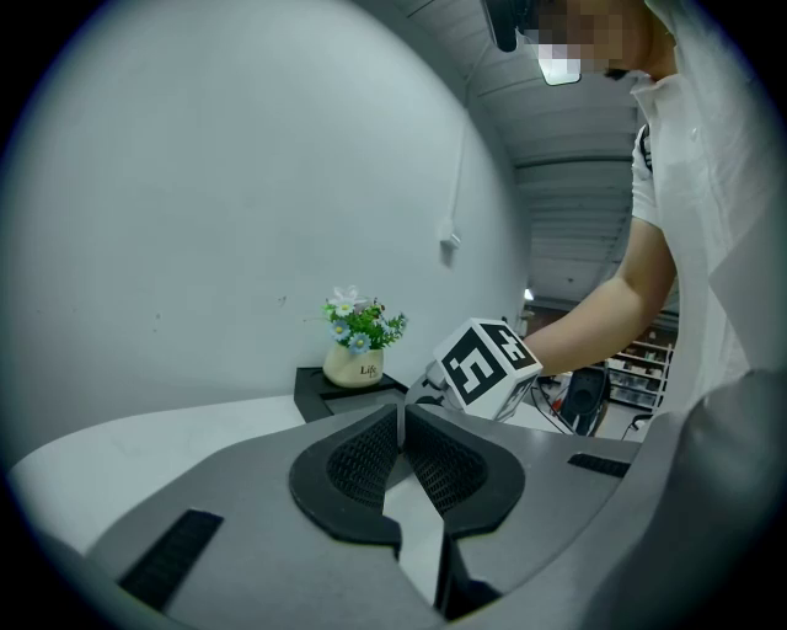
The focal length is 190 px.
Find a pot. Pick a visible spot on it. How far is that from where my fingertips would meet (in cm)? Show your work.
Where the fingertips would meet: pixel (408, 400), depth: about 11.0 cm
Pot: pixel (358, 358), depth: about 33.6 cm
Ahead = object depth - fingertip depth = 33.6 - 11.0 = 22.6 cm
Right of the fingertips: about -7.7 cm
Down from the fingertips: about 2.8 cm
Straight-line distance = sqrt(ahead^2 + right^2 + down^2) = sqrt(22.6^2 + (-7.7)^2 + 2.8^2) = 24.0 cm
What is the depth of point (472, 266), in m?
0.907
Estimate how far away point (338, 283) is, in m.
0.437
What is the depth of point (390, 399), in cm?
37.5
